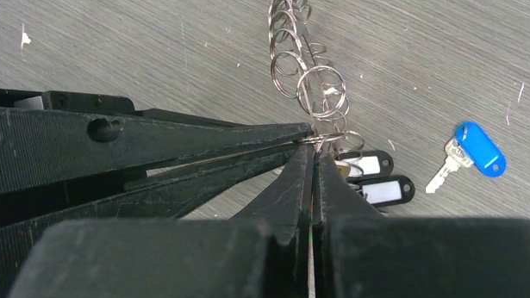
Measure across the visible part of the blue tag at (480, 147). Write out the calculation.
Real size: about 5.0 cm
Opposite edges: (462, 123), (500, 175)
Apparent size = sqrt((500 - 462)^2 + (175 - 123)^2) = 64 px
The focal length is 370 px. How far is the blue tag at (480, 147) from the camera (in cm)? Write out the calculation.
Depth = focal length * real size / apparent size = 370 * 5.0 / 64 = 28.9 cm
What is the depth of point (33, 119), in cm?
9.4
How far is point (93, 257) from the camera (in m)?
0.03
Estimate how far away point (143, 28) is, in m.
0.33
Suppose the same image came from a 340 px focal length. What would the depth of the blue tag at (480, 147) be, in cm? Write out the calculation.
Depth = focal length * real size / apparent size = 340 * 5.0 / 64 = 26.6 cm
